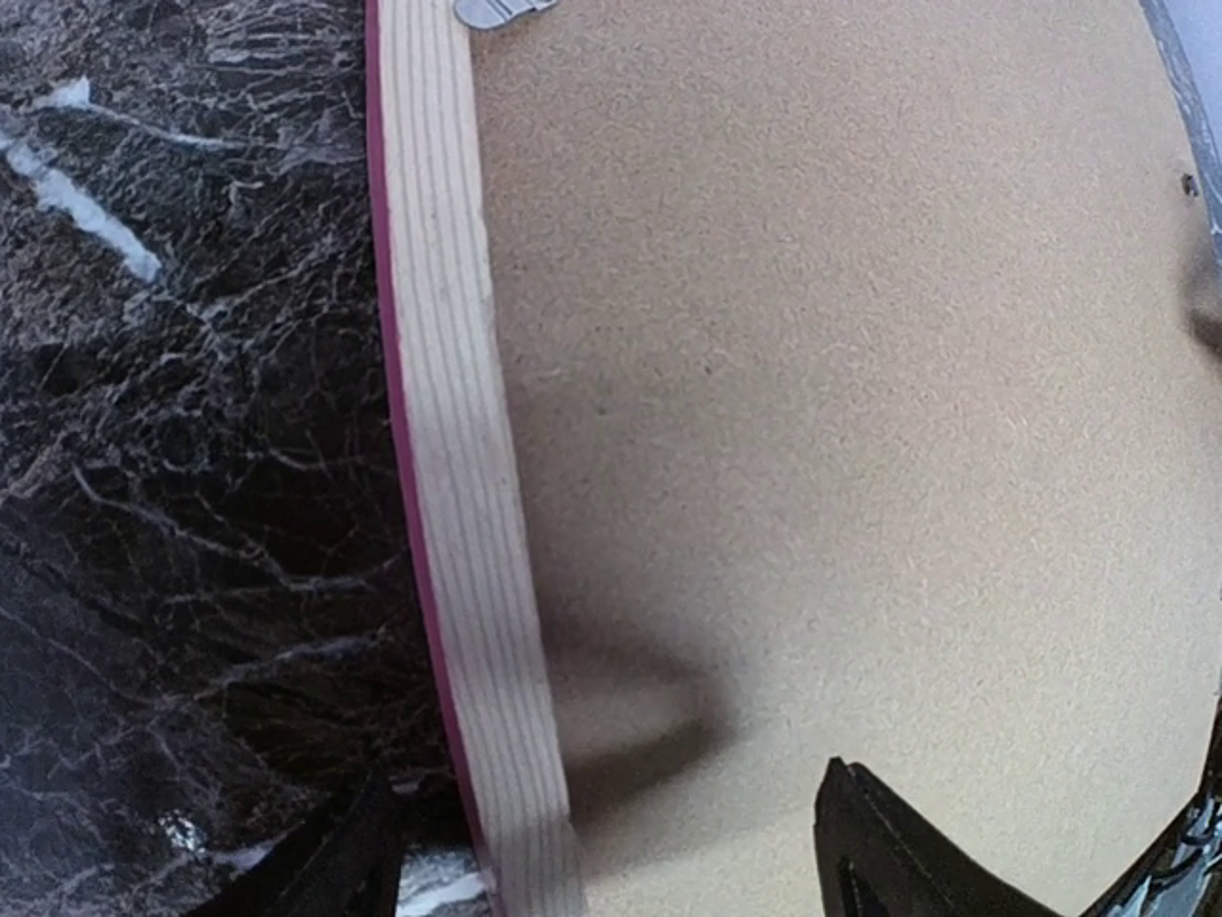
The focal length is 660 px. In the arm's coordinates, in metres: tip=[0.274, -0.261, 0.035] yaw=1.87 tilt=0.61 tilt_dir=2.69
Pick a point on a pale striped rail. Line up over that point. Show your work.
Pale striped rail: pixel (468, 537)
Going straight down, the gripper lands at: (572, 771)
Error right in the picture ≈ -0.016 m
Error up in the picture ≈ 0.043 m
Picture right, in the arm's axes = (cos(yaw), sin(yaw)) = (cos(1.87), sin(1.87)) = (-0.295, 0.956)
Picture up, in the arm's axes = (-sin(yaw), cos(yaw)) = (-0.956, -0.295)
Move = error right · picture right + error up · picture up = -0.016 · (-0.295, 0.956) + 0.043 · (-0.956, -0.295) = (-0.036, -0.028) m
Target = tip + move = (0.274, -0.261) + (-0.036, -0.028) = (0.238, -0.289) m
Distance to move = √((-0.036)² + (-0.028)²) = 0.046 m
Lined up to begin with (within 0.02 m)? 0.046 ≥ 0.02, so no
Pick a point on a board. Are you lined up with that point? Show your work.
Board: pixel (860, 383)
Going straight down, the gripper lands at: (572, 771)
Error right in the picture ≈ 0.062 m
Error up in the picture ≈ 0.070 m
Picture right, in the arm's axes = (cos(yaw), sin(yaw)) = (cos(1.87), sin(1.87)) = (-0.295, 0.956)
Picture up, in the arm's axes = (-sin(yaw), cos(yaw)) = (-0.956, -0.295)
Move = error right · picture right + error up · picture up = 0.062 · (-0.295, 0.956) + 0.070 · (-0.956, -0.295) = (-0.085, 0.039) m
Target = tip + move = (0.274, -0.261) + (-0.085, 0.039) = (0.189, -0.222) m
Distance to move = √((-0.085)² + 0.039²) = 0.094 m
Lined up (within 0.02 m)? 0.094 ≥ 0.02, so no
